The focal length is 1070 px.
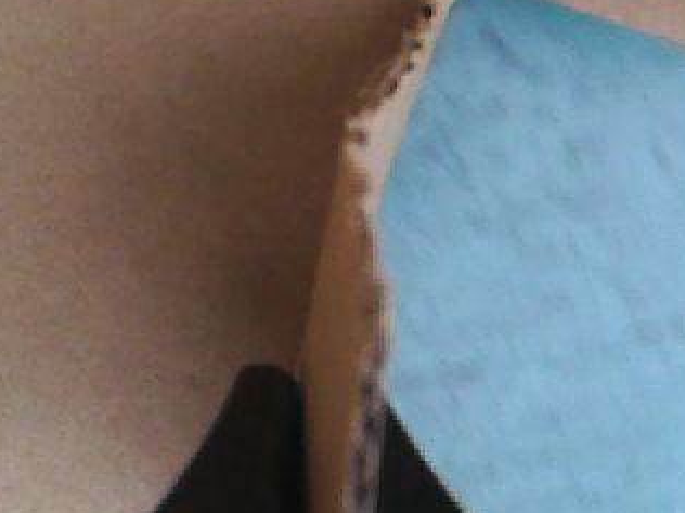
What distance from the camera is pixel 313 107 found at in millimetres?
172

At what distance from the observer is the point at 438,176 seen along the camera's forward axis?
17.8 cm

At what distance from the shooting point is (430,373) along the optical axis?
189 mm

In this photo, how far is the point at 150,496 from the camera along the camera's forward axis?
0.625 feet

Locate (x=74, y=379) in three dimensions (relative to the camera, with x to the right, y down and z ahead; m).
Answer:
(-0.046, 0.021, 0.183)

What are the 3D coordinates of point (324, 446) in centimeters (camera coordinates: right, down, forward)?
(-0.2, 1.8, 10.2)

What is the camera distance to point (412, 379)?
0.619 ft

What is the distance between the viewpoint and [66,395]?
18.4 centimetres

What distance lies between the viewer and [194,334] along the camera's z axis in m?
0.182

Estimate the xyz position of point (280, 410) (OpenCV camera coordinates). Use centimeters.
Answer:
(-0.6, 1.5, 10.7)

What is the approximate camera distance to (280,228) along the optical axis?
0.584 ft

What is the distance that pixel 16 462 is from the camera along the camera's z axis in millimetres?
185
